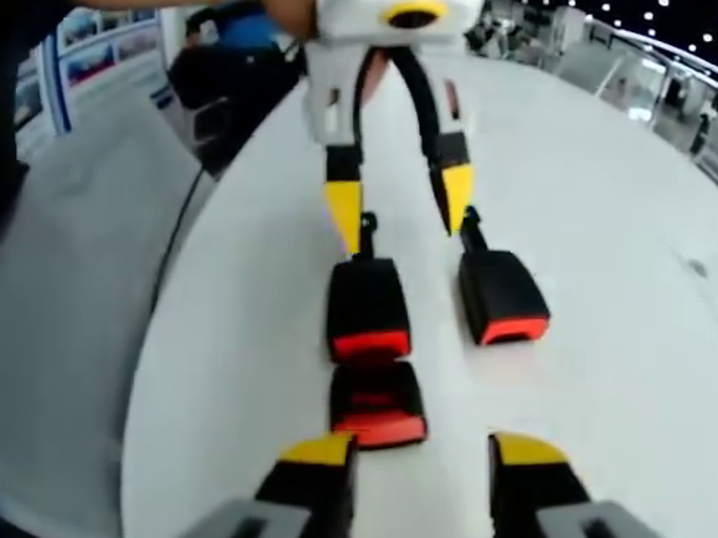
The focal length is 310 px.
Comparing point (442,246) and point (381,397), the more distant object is point (442,246).
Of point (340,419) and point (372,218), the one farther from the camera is point (372,218).
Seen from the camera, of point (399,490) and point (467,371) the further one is point (467,371).
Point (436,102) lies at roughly 6.4 inches from the camera.
